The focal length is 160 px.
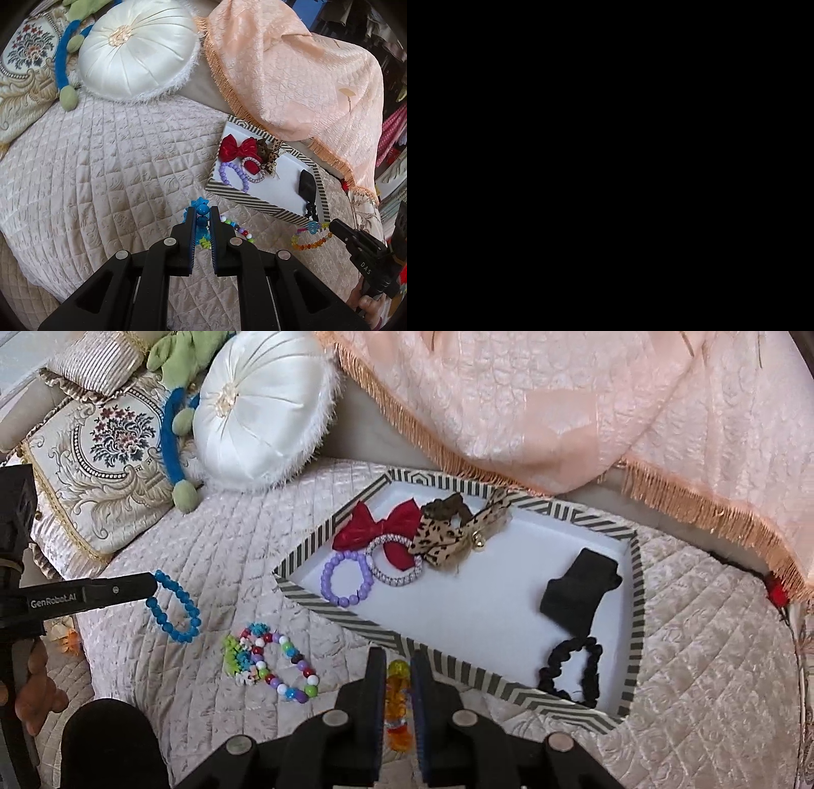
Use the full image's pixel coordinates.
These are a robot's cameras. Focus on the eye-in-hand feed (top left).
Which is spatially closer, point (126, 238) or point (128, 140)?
point (126, 238)

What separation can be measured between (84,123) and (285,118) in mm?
545

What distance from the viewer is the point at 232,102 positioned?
46.6 cm

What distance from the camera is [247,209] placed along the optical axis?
279 mm

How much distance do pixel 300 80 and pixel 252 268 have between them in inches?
21.34

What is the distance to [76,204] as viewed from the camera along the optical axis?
17.9 centimetres

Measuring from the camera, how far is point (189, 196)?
262 millimetres

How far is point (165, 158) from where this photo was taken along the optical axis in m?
0.296

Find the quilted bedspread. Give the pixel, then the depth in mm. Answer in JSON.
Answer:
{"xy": [102, 158], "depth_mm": 243}

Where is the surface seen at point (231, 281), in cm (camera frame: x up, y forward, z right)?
(-16.2, 18.7, 4.1)

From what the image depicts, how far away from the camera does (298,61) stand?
1.176 ft

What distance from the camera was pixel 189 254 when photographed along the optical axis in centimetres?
6.7

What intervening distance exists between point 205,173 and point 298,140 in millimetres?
374

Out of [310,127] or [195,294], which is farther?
[310,127]

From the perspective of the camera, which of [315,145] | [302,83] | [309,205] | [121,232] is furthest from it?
[315,145]

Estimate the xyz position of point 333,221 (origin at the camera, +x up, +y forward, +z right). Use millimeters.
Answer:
(-75, 165, 194)

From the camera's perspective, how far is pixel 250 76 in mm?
361

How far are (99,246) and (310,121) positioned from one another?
1.959ft
